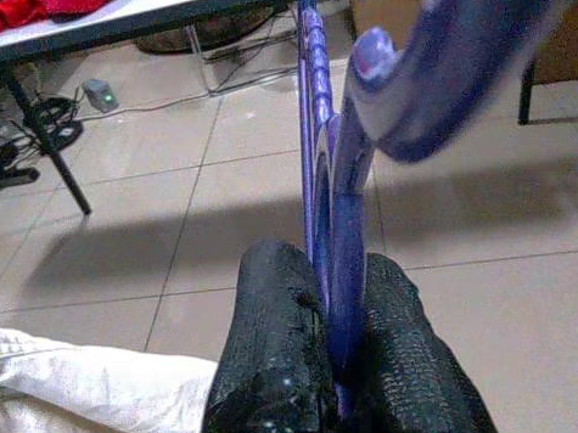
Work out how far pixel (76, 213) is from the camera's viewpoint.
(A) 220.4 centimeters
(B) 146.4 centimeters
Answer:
B
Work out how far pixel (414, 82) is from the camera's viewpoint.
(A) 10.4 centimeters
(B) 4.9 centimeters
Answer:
B
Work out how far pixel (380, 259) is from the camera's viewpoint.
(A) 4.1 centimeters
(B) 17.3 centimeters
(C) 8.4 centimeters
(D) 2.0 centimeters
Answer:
C
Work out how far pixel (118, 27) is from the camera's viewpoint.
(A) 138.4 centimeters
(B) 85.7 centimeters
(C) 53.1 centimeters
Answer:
C
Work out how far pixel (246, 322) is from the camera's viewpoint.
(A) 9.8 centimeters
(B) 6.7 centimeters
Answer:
B
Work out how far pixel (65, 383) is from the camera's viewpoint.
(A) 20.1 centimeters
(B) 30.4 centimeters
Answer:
B
